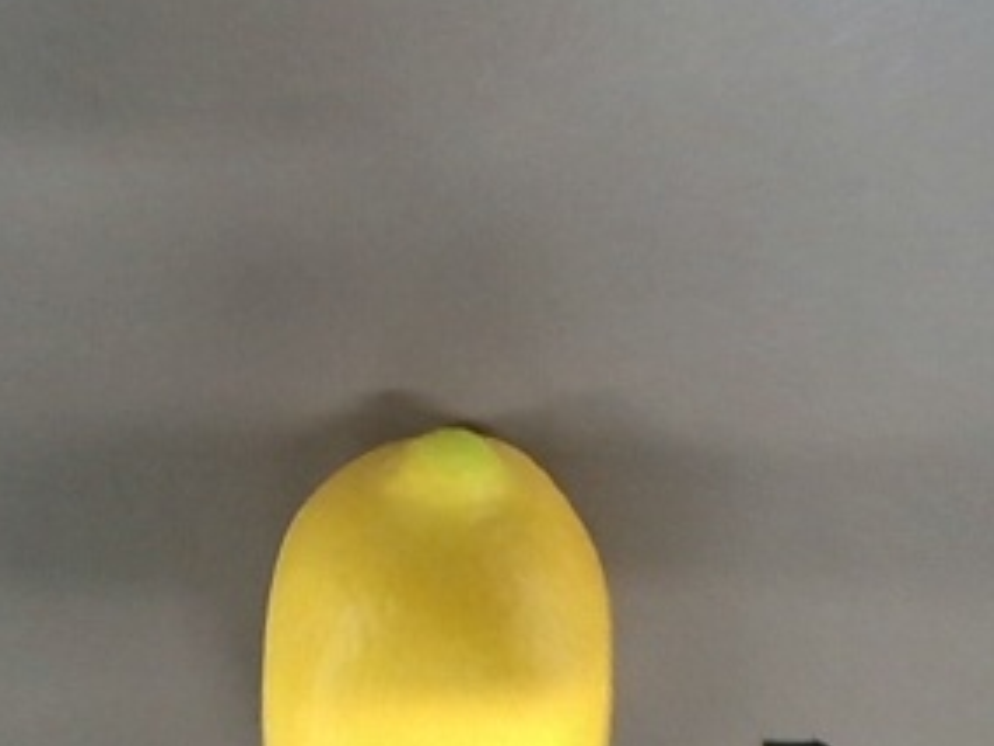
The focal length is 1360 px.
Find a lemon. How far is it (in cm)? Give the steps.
Position in the image: (435, 639)
Opposite edges: (264, 677), (610, 677)
Size in pixels = 610 - 264 = 346 px
True size ≈ 5.6 cm
Depth = focal length · true size / size in pixels = 1360 · 5.6 / 346 = 22.0 cm
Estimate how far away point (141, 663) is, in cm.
27.4
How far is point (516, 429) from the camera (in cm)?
25.5
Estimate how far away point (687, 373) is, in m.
0.250
